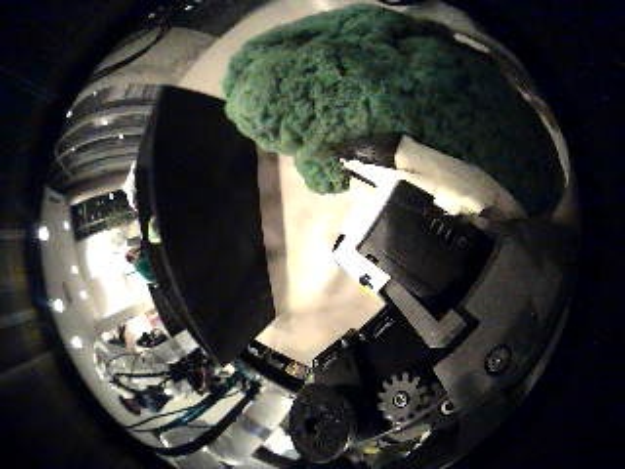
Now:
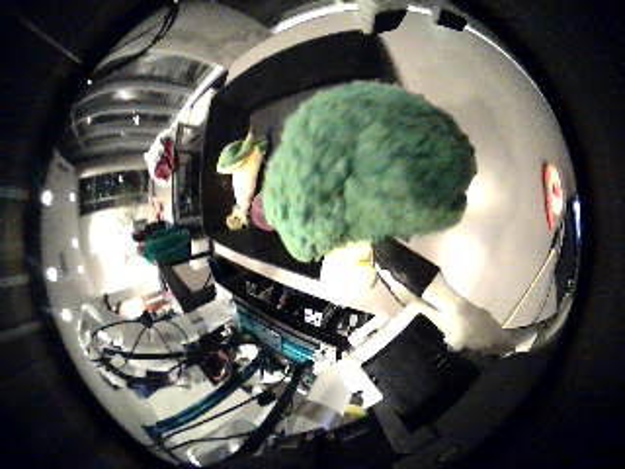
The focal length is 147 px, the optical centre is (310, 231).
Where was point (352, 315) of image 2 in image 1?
hidden
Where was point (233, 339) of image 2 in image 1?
[211, 357]
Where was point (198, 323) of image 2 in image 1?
[176, 348]
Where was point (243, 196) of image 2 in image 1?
hidden
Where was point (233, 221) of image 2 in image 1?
hidden
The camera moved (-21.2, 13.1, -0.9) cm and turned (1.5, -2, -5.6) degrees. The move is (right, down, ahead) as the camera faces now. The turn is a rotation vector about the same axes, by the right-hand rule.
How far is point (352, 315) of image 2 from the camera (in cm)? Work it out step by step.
Match in image 1: hidden, so can't triangulate
Depth by eye ≈ 65.6 cm
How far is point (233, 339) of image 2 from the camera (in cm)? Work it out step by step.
Match in image 1: (211, 357)
Lens distortion: too large to triangulate
Depth by eye ≈ 52.3 cm
